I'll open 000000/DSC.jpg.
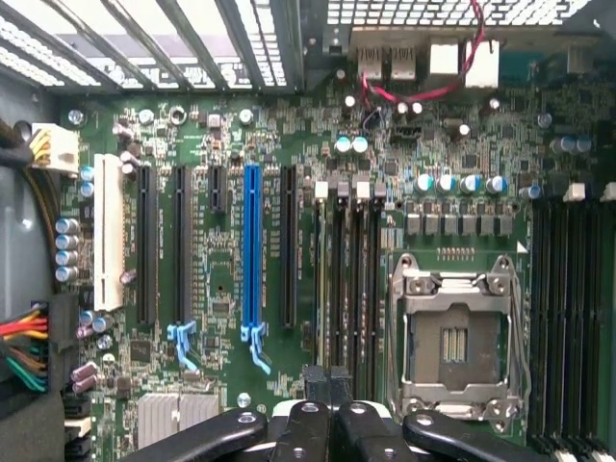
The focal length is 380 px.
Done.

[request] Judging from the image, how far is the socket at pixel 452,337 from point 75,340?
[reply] 8.7 inches
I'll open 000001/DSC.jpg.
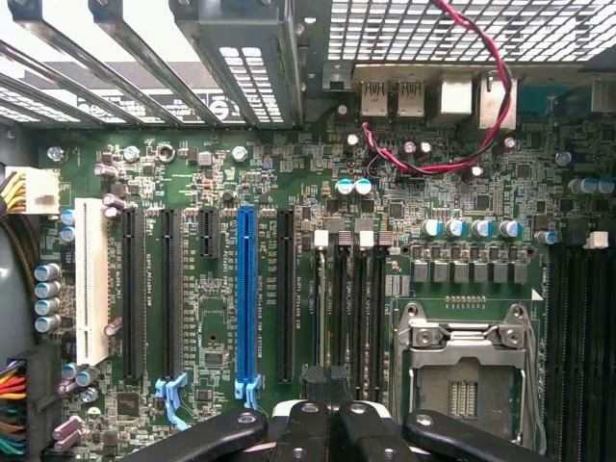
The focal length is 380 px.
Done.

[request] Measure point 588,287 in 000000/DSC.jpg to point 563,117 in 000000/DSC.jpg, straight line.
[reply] 3.9 inches
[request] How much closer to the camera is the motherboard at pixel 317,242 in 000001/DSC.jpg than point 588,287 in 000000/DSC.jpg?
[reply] 1.2 inches
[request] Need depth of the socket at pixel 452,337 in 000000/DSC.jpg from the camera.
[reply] 8.7 inches
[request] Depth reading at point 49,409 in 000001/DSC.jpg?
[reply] 8.0 inches
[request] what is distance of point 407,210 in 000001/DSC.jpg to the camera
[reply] 8.1 inches
